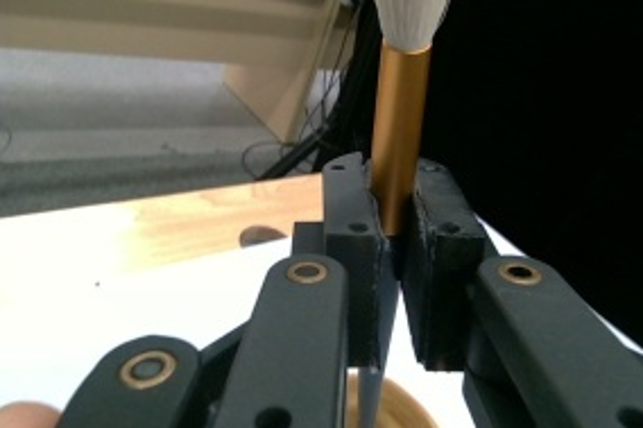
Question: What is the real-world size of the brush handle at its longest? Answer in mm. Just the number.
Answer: 34

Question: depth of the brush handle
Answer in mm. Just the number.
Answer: 84

